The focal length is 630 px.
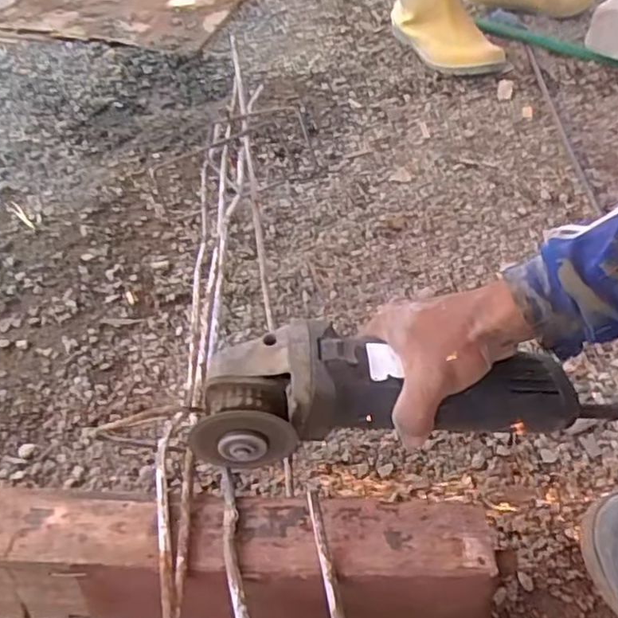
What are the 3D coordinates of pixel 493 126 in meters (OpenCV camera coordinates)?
(0.287, -0.284, 0.960)

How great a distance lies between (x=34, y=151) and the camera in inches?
33.14

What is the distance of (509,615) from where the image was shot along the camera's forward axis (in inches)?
18.03

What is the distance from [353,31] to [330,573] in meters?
1.07

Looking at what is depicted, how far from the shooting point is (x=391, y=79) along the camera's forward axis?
3.463ft

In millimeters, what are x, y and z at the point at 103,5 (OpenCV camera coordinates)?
(-372, -553, 1138)

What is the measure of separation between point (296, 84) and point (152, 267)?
481 millimetres

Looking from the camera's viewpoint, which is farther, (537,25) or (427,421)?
(537,25)

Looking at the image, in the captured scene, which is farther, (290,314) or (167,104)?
(167,104)

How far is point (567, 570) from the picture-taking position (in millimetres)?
484

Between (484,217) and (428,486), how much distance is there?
39.4 centimetres

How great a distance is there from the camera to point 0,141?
2.806 feet

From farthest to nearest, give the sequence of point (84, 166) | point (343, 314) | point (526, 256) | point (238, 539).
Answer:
point (84, 166), point (526, 256), point (343, 314), point (238, 539)

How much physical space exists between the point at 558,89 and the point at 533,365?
77.1 centimetres

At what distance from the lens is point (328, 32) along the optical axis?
1.18 metres

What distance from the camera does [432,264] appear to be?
2.381 ft

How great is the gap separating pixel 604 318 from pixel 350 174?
524 millimetres

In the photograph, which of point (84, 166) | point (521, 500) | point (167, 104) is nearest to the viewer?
point (521, 500)

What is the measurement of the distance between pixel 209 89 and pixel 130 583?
2.619ft

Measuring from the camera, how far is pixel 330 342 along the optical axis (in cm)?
42.1

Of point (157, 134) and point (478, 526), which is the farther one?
point (157, 134)

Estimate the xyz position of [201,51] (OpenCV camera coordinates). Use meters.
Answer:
(-0.185, -0.443, 1.074)

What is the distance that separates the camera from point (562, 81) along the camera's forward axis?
1.07m
